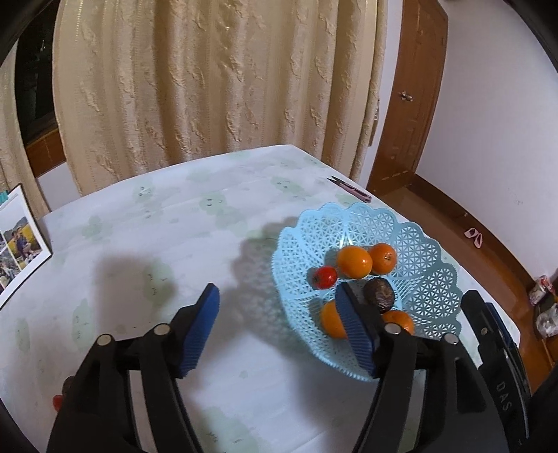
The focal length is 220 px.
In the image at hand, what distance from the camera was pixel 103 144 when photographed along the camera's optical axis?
421mm

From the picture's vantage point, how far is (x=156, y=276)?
8.76 inches

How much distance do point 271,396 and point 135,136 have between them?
578 millimetres

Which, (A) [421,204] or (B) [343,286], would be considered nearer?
(B) [343,286]

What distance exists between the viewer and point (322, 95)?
26.83 inches

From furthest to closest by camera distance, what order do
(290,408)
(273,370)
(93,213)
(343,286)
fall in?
(93,213)
(273,370)
(290,408)
(343,286)

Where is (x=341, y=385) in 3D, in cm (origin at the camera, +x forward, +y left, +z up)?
(14.9, -5.6, -14.3)

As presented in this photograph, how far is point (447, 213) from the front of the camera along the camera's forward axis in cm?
180.9

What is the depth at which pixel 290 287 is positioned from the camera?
0.651 ft

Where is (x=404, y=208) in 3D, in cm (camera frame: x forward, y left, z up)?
(178.1, -117.5, 17.4)

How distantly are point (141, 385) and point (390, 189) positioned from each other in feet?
7.130

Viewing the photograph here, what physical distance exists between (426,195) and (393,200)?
560mm

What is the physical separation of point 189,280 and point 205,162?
0.275 m

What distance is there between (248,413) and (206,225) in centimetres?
24.2

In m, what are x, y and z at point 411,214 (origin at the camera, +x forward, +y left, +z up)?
(1.726, -1.225, 0.120)

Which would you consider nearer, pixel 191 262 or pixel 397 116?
pixel 191 262

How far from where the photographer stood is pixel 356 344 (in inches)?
3.06

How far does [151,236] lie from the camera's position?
0.880 ft

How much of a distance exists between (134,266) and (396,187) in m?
2.249

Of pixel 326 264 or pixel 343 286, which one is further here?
pixel 326 264

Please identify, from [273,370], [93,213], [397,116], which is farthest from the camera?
[397,116]

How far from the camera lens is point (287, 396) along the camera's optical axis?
0.142 m

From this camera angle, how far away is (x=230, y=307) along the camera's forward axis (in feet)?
0.678
